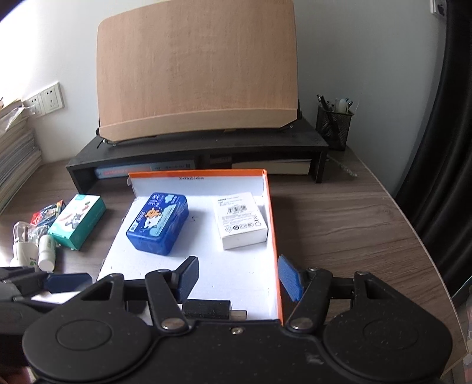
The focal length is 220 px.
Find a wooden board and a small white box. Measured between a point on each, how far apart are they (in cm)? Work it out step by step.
Wooden board: at (179, 66), depth: about 32.2 cm
Small white box: at (239, 220), depth: about 27.7 cm
Gap across the image: about 28.5 cm
Depth gap = 32.2 - 27.7 = 4.5 cm
Straight-line distance = sqrt(gap across the image^2 + depth gap^2) = sqrt(28.5^2 + 4.5^2) = 28.9 cm
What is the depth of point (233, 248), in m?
0.276
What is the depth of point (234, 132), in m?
0.371
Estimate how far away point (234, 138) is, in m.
0.353
